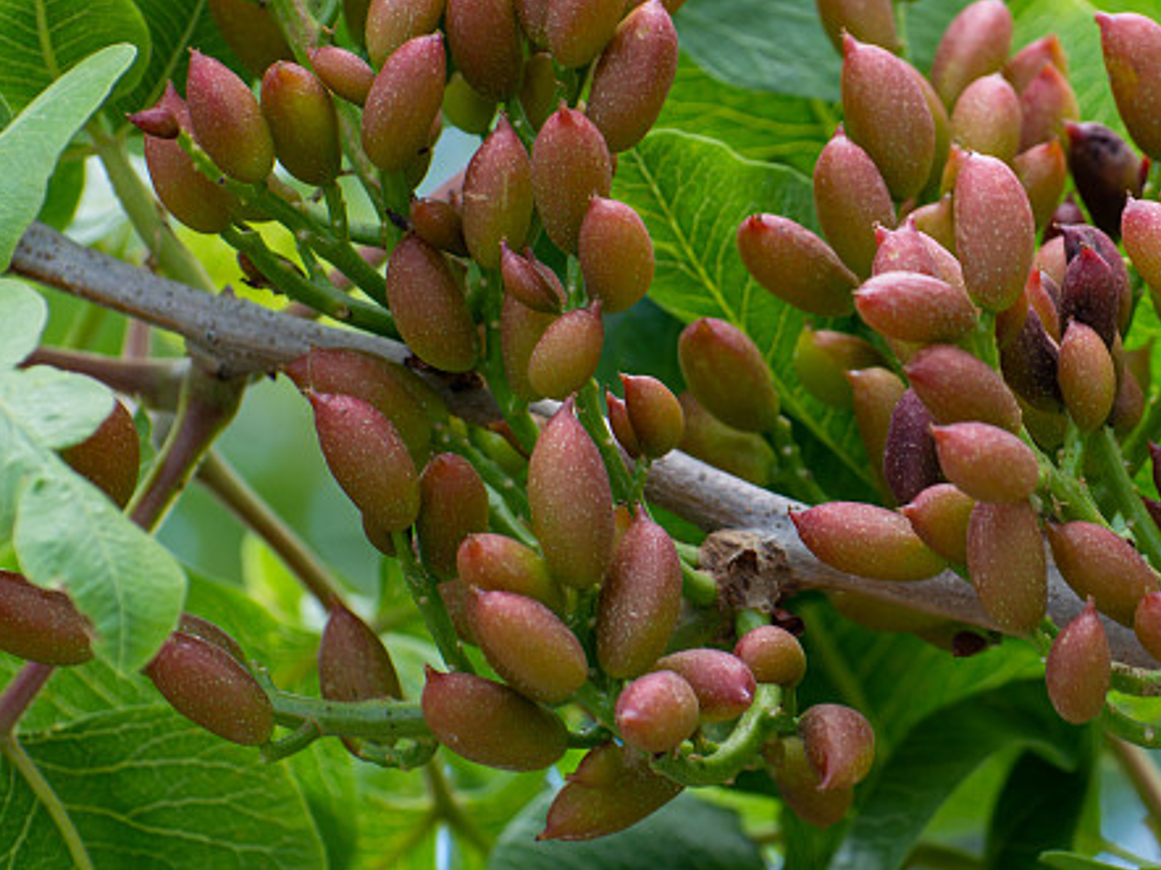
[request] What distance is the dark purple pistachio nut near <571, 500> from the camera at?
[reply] 33.2 cm, roughly.
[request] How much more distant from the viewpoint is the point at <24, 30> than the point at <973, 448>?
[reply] Looks like 6.1 cm.
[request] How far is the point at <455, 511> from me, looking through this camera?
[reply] 34.4 cm or so.
